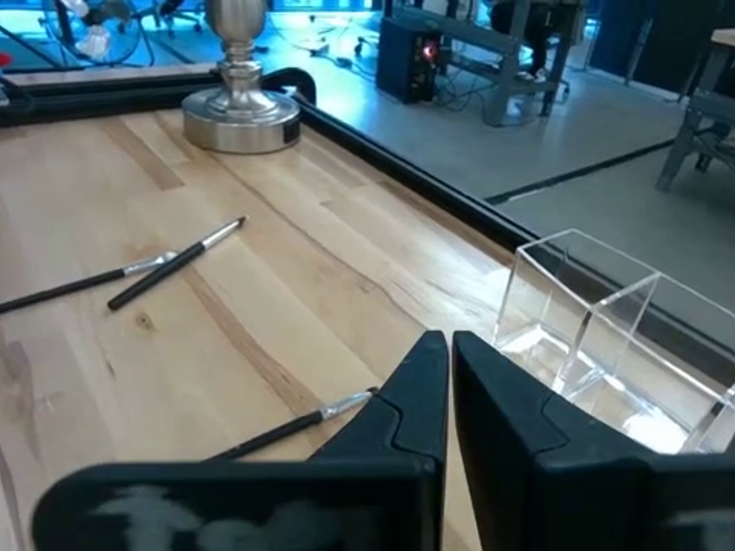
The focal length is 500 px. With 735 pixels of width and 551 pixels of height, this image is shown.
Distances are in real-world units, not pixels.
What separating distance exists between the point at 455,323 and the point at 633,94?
16.048 ft

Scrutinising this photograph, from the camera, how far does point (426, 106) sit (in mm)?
3432

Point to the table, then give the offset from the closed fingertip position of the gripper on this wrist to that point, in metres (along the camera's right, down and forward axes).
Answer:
[368,329], offset (-0.019, 0.018, 0.221)

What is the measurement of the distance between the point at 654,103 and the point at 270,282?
4801mm

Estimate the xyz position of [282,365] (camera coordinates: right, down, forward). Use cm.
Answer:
(-4.9, 5.3, 29.9)

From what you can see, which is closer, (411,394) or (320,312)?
(411,394)

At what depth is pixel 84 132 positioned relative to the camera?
54.8 cm

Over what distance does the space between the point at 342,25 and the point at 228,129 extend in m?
4.99

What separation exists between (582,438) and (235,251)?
0.35m

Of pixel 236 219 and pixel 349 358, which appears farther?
pixel 236 219

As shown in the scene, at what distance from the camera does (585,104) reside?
3863mm

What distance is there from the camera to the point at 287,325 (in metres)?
0.33

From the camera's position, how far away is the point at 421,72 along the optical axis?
338.1cm

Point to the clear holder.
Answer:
(597, 328)

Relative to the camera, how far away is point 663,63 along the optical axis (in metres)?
4.13

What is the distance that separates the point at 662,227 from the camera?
7.407ft

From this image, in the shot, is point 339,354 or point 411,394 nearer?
point 411,394

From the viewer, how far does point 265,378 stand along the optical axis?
0.948 feet

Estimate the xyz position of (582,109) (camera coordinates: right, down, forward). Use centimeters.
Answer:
(168.4, -130.0, 373.3)
